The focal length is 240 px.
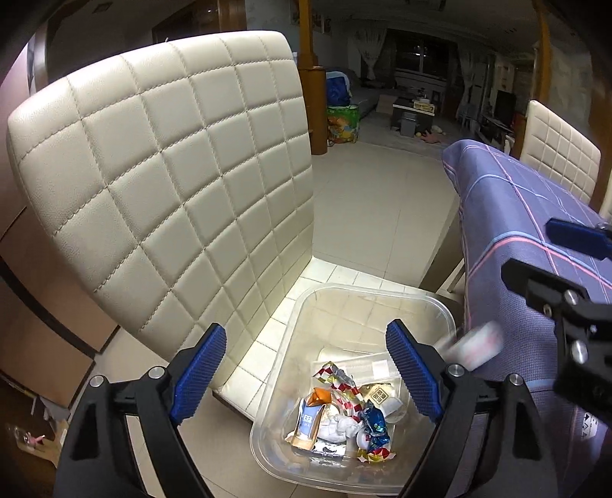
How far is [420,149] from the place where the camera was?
2.33 metres

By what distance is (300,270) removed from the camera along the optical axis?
0.55 m

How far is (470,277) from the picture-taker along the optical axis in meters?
0.25

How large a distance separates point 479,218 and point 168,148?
391 mm

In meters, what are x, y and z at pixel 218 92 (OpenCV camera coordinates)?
(-0.100, -0.190, 0.204)

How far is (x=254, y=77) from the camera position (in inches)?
9.13

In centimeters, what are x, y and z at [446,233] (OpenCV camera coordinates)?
(37.9, -7.0, 55.2)

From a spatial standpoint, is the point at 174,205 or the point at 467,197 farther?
the point at 467,197

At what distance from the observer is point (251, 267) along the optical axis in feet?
1.18

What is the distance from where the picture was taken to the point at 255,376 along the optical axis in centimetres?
39.9

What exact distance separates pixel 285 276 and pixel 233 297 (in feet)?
0.54

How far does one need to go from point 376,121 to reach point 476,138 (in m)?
2.03

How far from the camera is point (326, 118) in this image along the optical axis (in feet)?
6.40

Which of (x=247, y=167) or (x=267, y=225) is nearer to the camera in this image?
(x=247, y=167)

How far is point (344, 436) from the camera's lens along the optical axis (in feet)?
0.91

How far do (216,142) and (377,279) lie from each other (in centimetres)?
46.1

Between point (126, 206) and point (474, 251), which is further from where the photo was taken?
point (474, 251)

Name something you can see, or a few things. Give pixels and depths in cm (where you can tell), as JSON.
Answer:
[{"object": "purple plaid cloth", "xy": [516, 215]}, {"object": "bottle", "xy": [474, 347]}, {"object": "clear plastic bin", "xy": [367, 291]}, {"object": "cream quilted chair", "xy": [172, 184], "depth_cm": 19.6}, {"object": "orange scrap", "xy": [320, 397], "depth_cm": 31.8}, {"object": "wrappers", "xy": [344, 421], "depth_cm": 29.0}]
